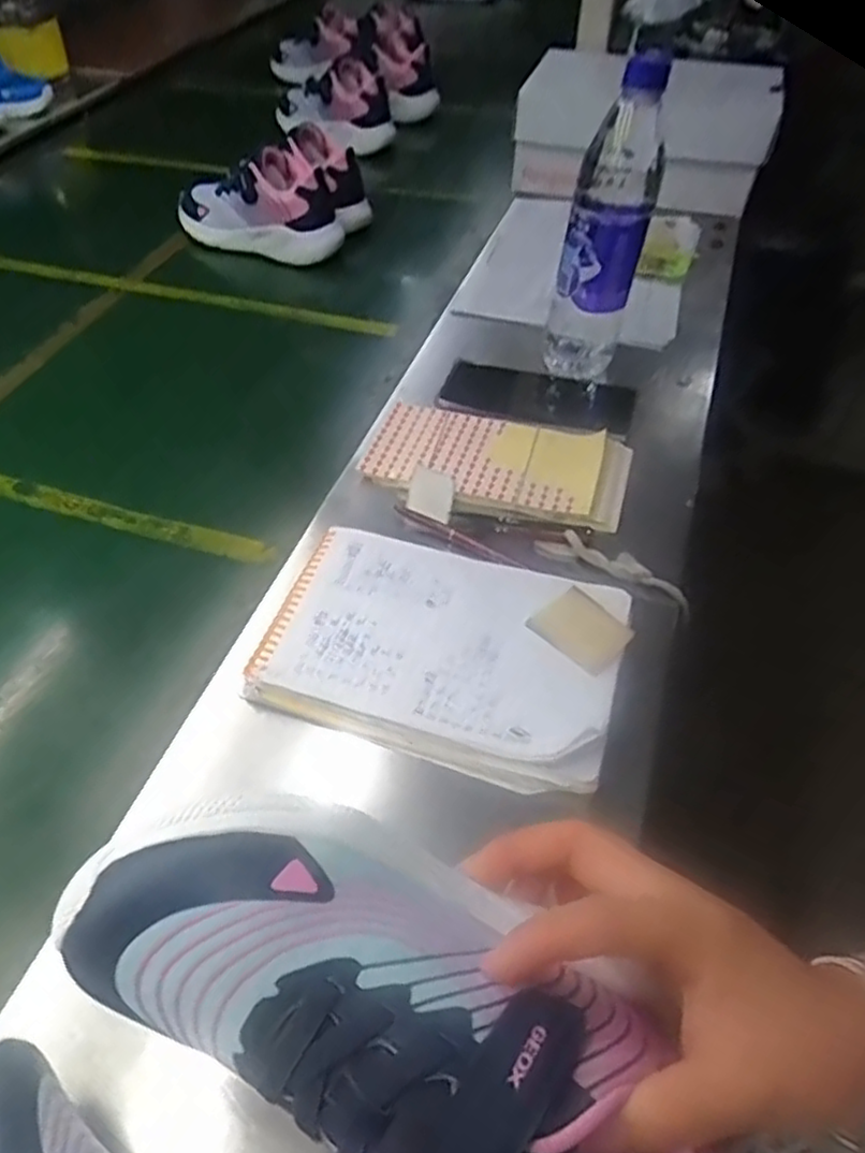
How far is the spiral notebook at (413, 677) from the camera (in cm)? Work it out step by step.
Edges: (266, 628), (613, 705)
Actual span: about 22.3 cm
Span in pixels = sqrt((613 - 266)^2 + (705 - 628)^2) = 355 px
Focal length: about 760 px
Distance = focal length * actual span / span in pixels = 760 * 22.3 / 355 = 47.7 cm
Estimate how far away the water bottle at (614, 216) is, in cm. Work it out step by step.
Edges: (652, 53), (569, 378)
Actual span: about 26.5 cm
Span in pixels = sqrt((652 - 569)^2 + (378 - 53)^2) = 335 px
Distance = focal length * actual span / span in pixels = 760 * 26.5 / 335 = 60.1 cm
